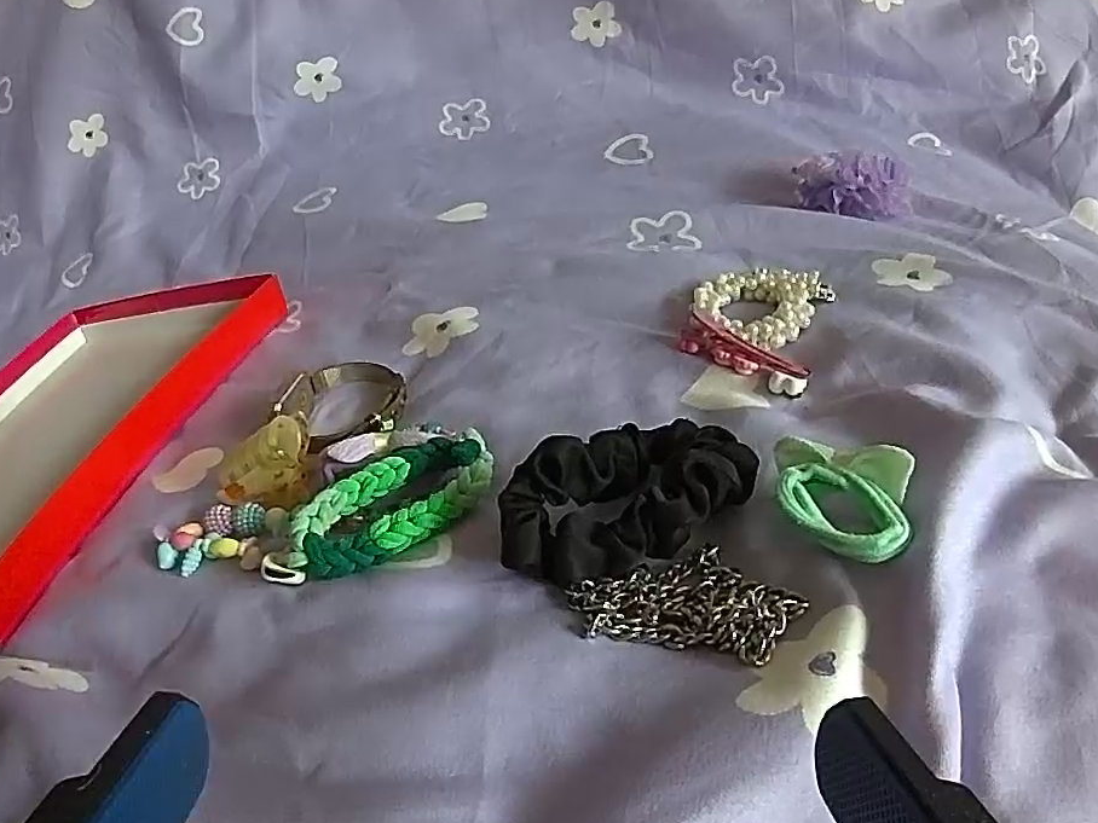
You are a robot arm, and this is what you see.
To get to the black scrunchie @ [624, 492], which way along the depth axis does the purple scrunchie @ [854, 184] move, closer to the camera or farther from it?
closer
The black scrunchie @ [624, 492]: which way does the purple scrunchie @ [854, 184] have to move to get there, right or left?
left
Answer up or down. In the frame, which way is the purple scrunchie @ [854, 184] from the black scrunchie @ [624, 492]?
up
